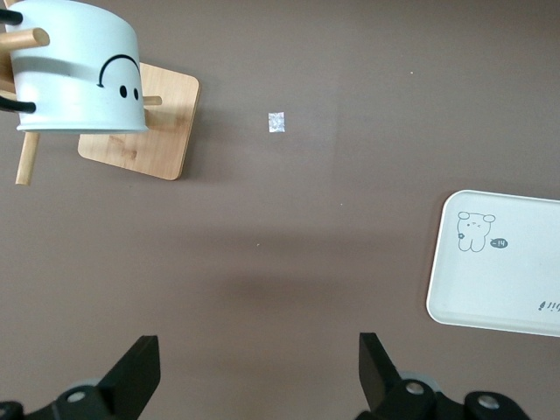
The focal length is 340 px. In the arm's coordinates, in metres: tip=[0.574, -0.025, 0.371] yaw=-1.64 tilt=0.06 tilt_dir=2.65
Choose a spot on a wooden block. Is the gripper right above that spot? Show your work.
Wooden block: pixel (154, 153)
Going straight down, the gripper lands at: (282, 219)
Error right in the image ≈ -0.193 m
Error up in the image ≈ 0.107 m
Image right, in the arm's axes = (cos(yaw), sin(yaw)) = (cos(-1.64), sin(-1.64)) = (-0.069, -0.998)
Image up, in the arm's axes = (-sin(yaw), cos(yaw)) = (0.998, -0.069)
Move = error right × image right + error up × image up = -0.193 × (-0.069, -0.998) + 0.107 × (0.998, -0.069) = (0.120, 0.185) m
Target = tip + move = (0.574, -0.025) + (0.120, 0.185) = (0.694, 0.160) m
Length of the move = √(0.120² + 0.185²) = 0.221 m
Lined up (within 0.02 m)? 0.221 ≥ 0.02, so no
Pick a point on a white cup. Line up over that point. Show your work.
White cup: pixel (80, 83)
Going straight down, the gripper lands at: (282, 219)
Error right in the image ≈ -0.134 m
Error up in the image ≈ 0.146 m
Image right, in the arm's axes = (cos(yaw), sin(yaw)) = (cos(-1.64), sin(-1.64)) = (-0.069, -0.998)
Image up, in the arm's axes = (-sin(yaw), cos(yaw)) = (0.998, -0.069)
Move = error right × image right + error up × image up = -0.134 × (-0.069, -0.998) + 0.146 × (0.998, -0.069) = (0.155, 0.124) m
Target = tip + move = (0.574, -0.025) + (0.155, 0.124) = (0.729, 0.099) m
Length of the move = √(0.155² + 0.124²) = 0.198 m
Lined up to begin with (within 0.02 m)? 0.198 ≥ 0.02, so no
